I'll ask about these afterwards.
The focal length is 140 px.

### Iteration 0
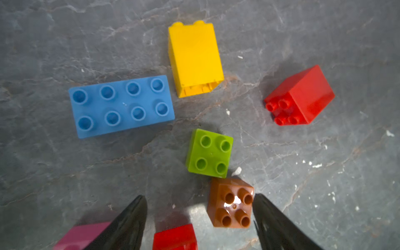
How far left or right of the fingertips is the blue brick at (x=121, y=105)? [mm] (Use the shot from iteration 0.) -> left by 53 mm
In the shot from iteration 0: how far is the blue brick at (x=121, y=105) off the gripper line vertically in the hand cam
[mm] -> up by 56 mm

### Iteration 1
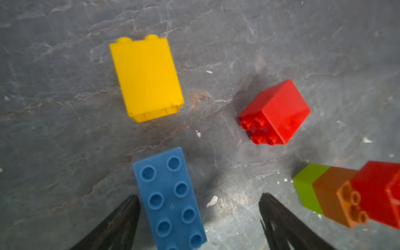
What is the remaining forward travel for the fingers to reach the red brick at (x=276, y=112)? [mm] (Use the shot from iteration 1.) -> 35 mm
